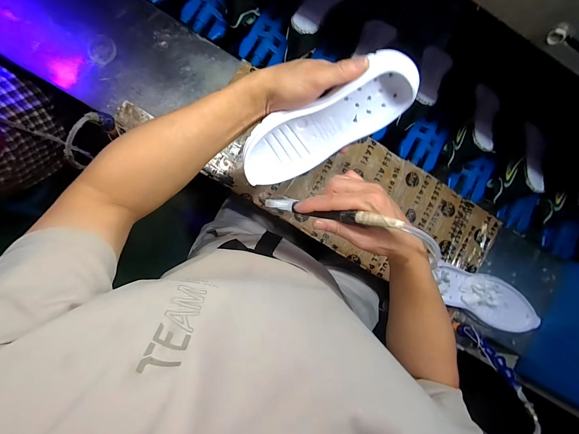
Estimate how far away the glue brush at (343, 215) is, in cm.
33.0
